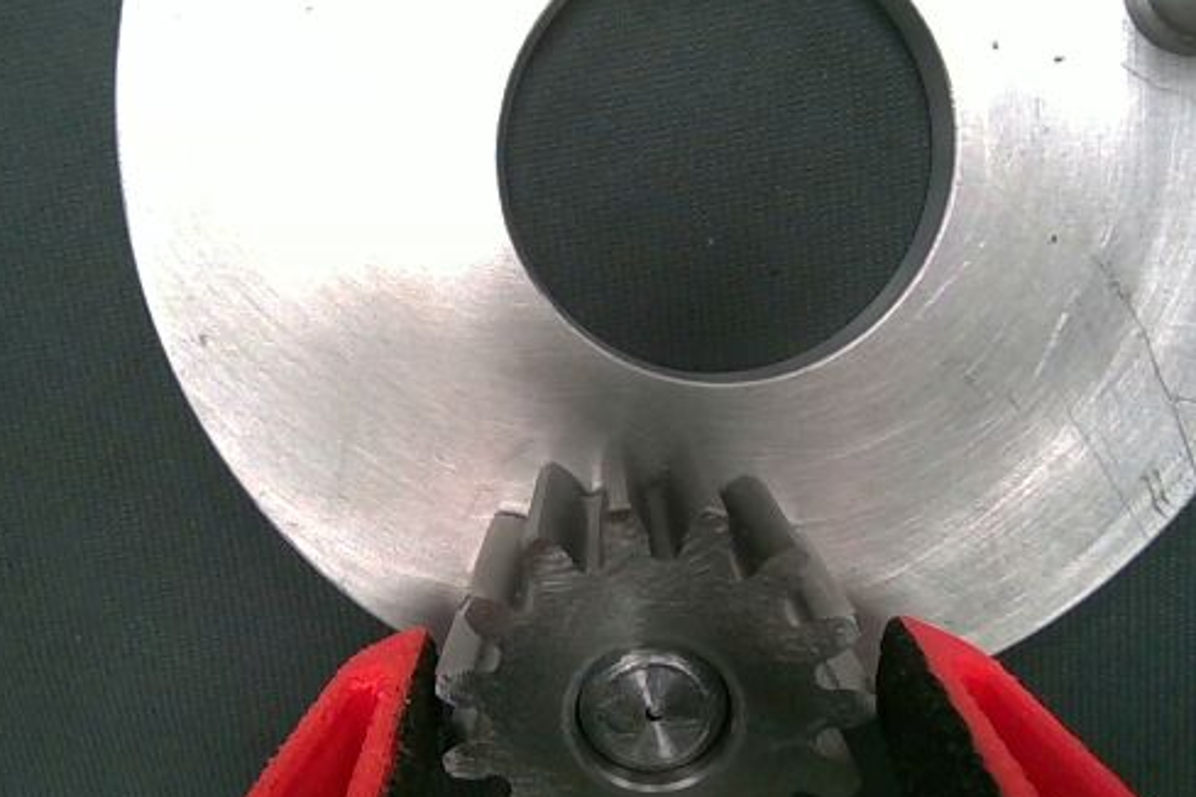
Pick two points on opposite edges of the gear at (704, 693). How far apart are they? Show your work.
Physical size ≈ 3.9 cm
Opposite edges: (444, 674), (871, 706)
Size in the image = √((871 - 444)² + (706 - 674)²) = 428 px
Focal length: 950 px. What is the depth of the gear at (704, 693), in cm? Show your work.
Depth = focal length · physical size / size in the image = 950 · 3.9 / 428 = 8.7 cm
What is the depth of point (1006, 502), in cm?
11.4
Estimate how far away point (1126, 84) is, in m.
0.103
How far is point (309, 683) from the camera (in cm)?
12.5
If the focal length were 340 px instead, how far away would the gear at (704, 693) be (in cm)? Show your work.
Depth = focal length · physical size / size in the image = 340 · 3.9 / 428 = 3.1 cm
